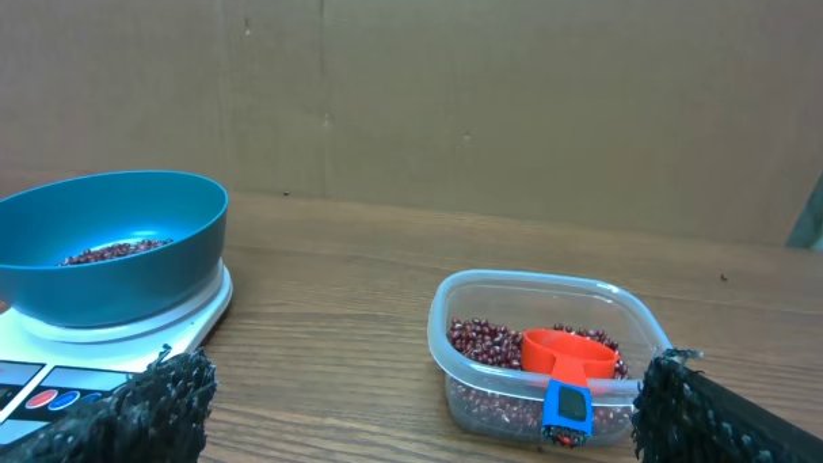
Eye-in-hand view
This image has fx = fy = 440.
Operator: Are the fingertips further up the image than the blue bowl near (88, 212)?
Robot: Nope
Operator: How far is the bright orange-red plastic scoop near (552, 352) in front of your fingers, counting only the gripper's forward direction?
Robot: 0.147 m
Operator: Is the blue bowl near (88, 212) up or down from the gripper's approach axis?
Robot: Down
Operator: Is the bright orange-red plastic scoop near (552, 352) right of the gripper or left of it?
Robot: Right
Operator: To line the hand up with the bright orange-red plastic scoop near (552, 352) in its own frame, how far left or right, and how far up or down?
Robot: 0.077 m right, then 0.123 m down
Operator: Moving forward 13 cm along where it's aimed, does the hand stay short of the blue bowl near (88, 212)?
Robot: Yep
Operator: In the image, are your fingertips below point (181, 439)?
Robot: Nope
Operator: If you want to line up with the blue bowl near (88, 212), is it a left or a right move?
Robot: Left
